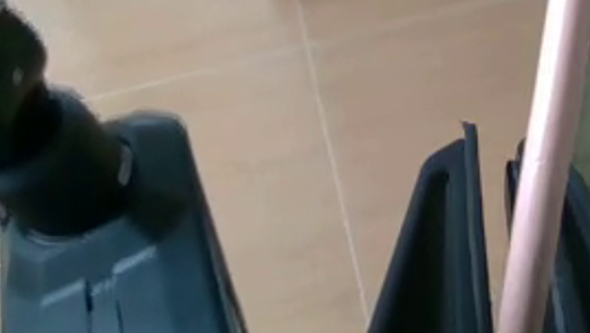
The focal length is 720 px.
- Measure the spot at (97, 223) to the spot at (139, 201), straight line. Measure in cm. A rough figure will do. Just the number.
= 3
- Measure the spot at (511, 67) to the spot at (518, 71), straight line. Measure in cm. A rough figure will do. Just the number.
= 2
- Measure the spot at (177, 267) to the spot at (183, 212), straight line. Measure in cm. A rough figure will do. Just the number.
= 5
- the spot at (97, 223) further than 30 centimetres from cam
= yes
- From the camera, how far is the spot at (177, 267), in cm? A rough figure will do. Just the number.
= 50
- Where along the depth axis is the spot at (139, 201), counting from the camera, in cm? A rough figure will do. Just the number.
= 53
